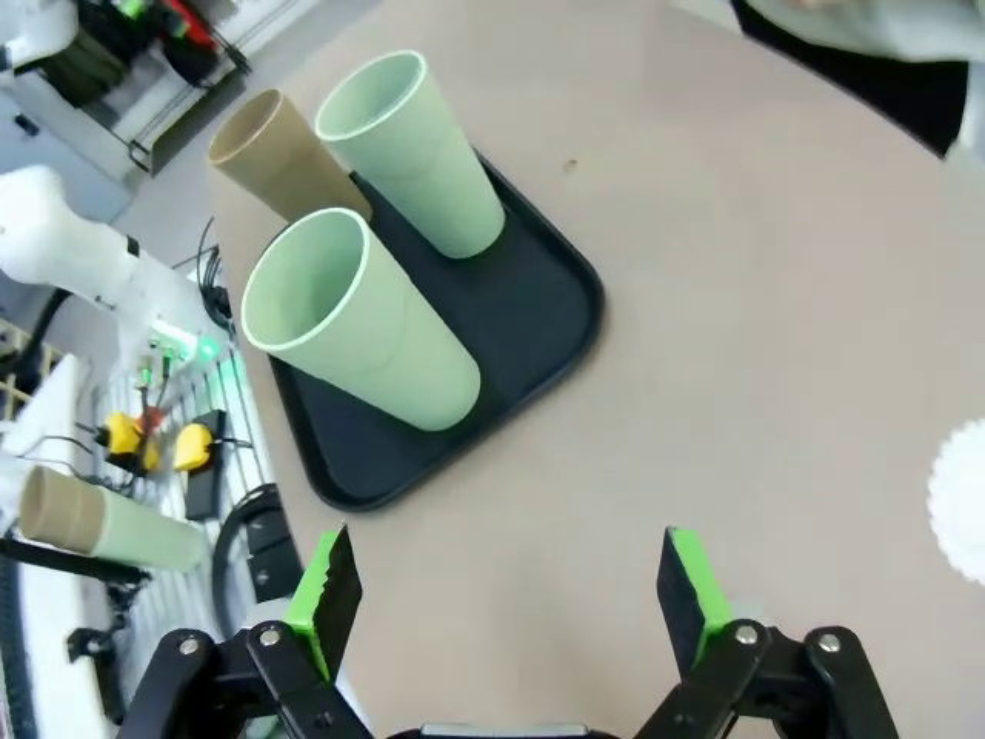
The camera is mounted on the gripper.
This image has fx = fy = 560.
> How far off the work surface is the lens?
around 33.1cm
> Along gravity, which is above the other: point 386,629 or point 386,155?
point 386,155
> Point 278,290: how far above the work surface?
around 14.2cm
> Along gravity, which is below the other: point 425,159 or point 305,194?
point 305,194
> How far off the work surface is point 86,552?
around 2.6cm
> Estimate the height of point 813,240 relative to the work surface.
around 0.0cm
